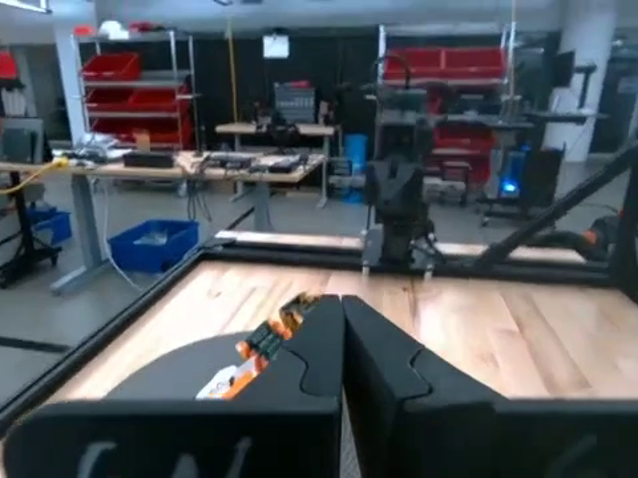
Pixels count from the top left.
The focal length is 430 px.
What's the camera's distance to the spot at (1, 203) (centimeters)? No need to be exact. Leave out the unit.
251

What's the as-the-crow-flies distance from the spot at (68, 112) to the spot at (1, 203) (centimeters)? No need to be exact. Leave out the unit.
271

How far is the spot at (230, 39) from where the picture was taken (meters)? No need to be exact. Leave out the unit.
4.31

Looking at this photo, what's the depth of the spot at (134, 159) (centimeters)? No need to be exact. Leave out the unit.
223

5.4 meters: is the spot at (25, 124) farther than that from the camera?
no

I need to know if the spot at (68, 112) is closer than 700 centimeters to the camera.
yes

